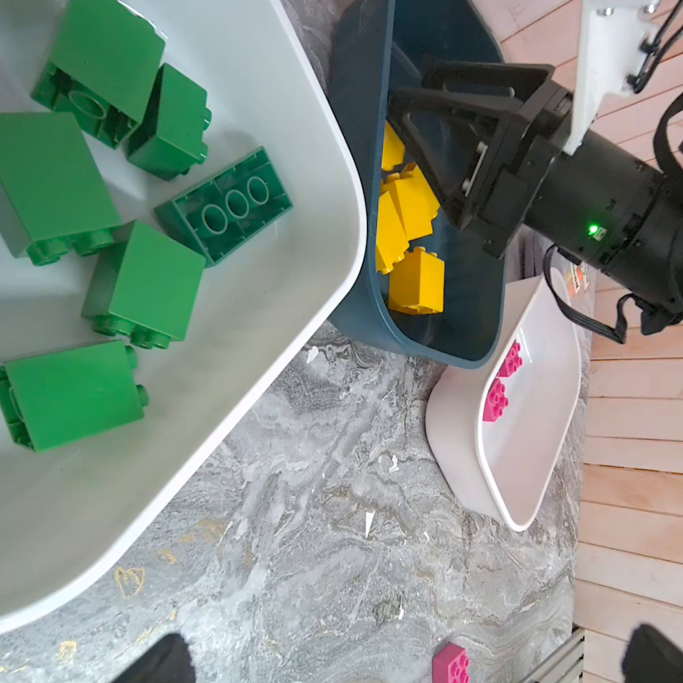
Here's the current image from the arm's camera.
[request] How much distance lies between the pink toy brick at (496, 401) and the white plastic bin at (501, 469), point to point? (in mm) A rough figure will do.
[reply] ~75 mm.
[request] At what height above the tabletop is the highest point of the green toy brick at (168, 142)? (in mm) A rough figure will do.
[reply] ~36 mm.
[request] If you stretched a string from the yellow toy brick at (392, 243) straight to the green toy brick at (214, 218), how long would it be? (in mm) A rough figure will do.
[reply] ~122 mm.
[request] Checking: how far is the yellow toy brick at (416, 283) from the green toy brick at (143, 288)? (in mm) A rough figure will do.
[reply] ~196 mm.
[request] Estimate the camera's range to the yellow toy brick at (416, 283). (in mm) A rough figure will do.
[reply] ~336 mm.
